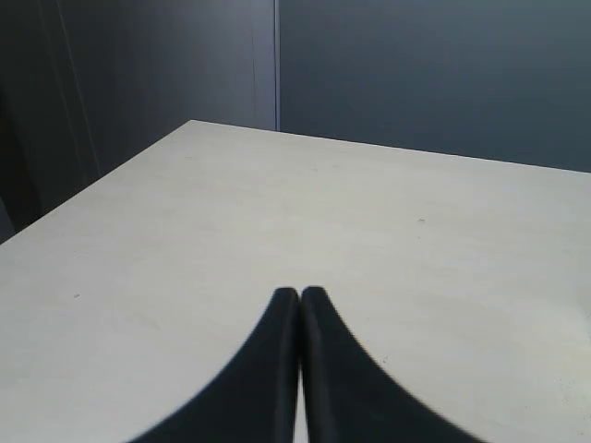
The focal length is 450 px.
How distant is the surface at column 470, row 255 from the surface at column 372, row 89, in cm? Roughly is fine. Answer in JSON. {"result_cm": 60}
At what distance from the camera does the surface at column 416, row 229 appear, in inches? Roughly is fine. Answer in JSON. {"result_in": 20}
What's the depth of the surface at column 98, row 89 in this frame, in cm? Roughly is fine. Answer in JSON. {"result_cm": 125}
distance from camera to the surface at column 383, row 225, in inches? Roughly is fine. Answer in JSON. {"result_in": 21}
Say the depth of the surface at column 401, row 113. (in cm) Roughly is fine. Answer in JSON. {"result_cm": 100}
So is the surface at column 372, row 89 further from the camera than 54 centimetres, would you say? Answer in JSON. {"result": true}
